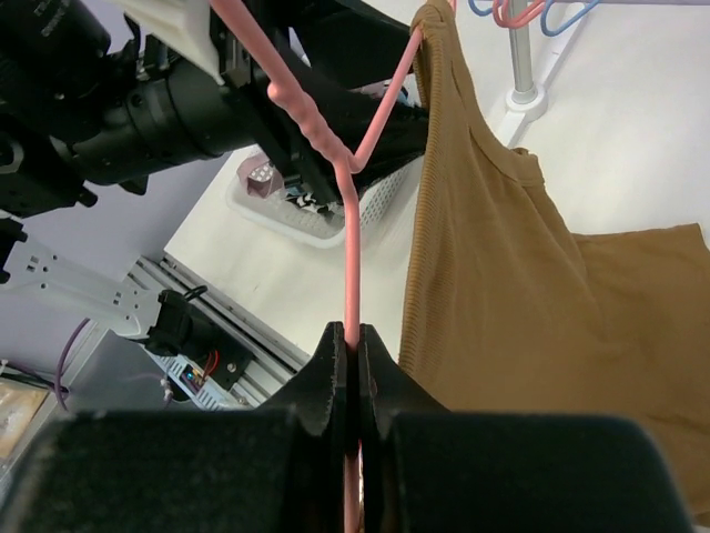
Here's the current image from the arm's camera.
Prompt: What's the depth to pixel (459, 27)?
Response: about 786 millimeters

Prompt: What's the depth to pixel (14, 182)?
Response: about 229 millimeters

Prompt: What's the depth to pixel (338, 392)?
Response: about 85 millimeters

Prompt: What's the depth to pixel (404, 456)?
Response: about 33 millimeters

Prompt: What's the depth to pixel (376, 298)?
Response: about 630 millimeters

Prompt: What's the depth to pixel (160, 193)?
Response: about 891 millimeters

